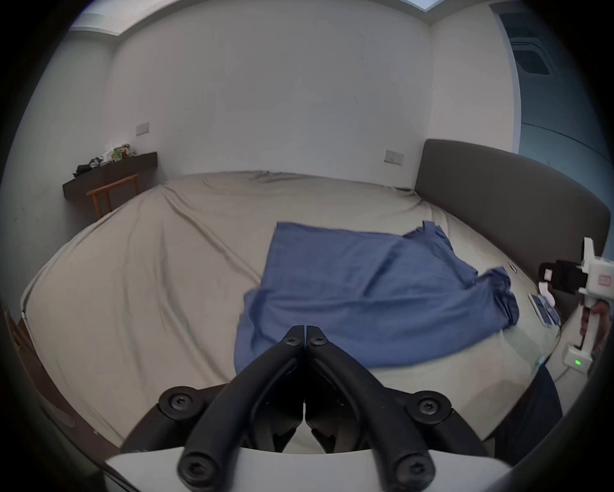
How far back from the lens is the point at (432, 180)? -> Roughly 43.8 in.
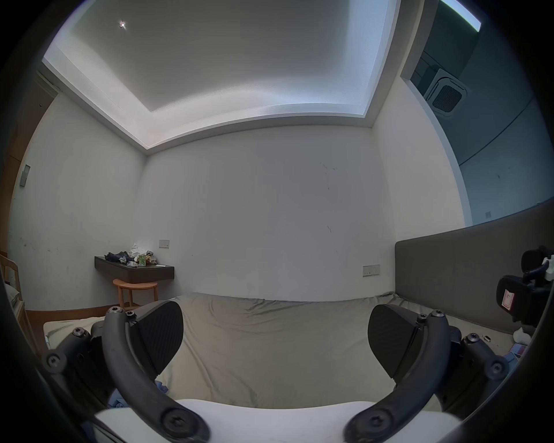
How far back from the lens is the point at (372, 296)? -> Roughly 49.4 in.
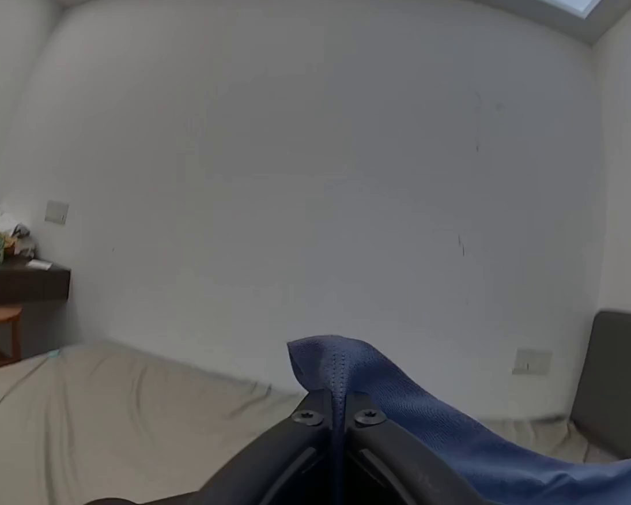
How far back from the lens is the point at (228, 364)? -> Roughly 46.2 in.
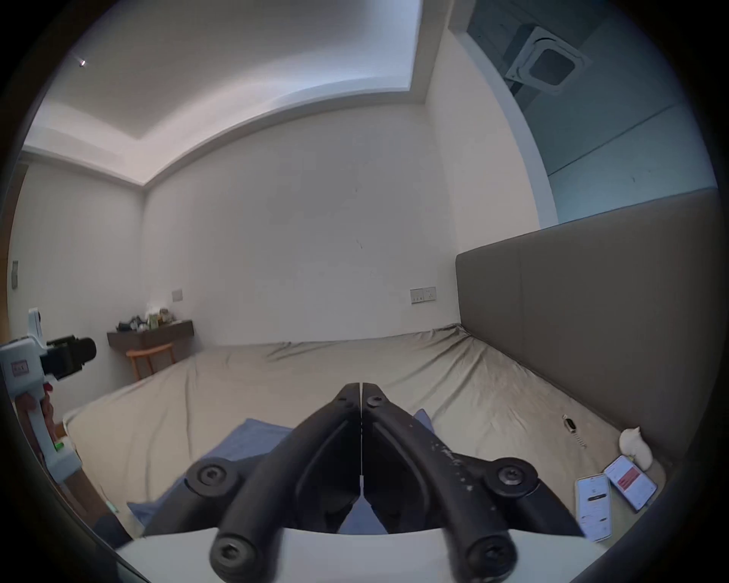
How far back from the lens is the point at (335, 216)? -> Roughly 56.8 in.
